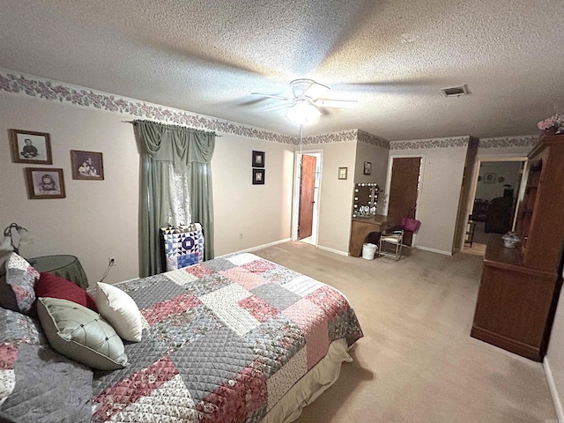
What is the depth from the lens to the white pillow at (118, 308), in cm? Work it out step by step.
Opposite edges: (96, 283), (142, 336)
Actual size across the line of sight ≈ 38.9 cm
Size in the image = sqrt((142 - 96)^2 + (336 - 283)^2) = 70 px
Focal length ≈ 230 px
Depth = focal length * actual size / size in the image = 230 * 38.9 / 70 = 127.8 cm
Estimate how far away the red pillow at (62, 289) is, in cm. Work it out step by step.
Opposite edges: (35, 287), (94, 301)
Actual size across the line of sight ≈ 34.4 cm
Size in the image = sqrt((94 - 35)^2 + (301 - 287)^2) = 61 px
Depth = focal length * actual size / size in the image = 230 * 34.4 / 61 = 129.7 cm
